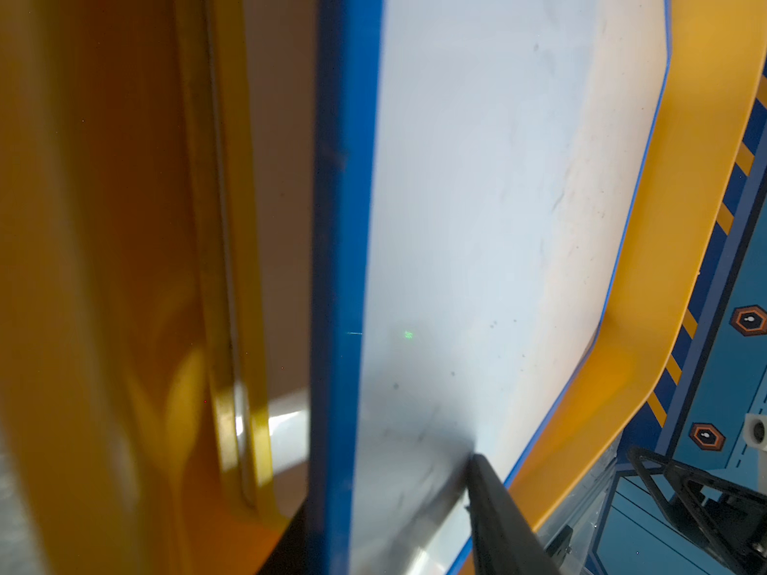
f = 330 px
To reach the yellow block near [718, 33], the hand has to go right.
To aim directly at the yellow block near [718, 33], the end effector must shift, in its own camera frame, up.
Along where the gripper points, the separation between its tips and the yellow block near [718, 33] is 6.5 in.
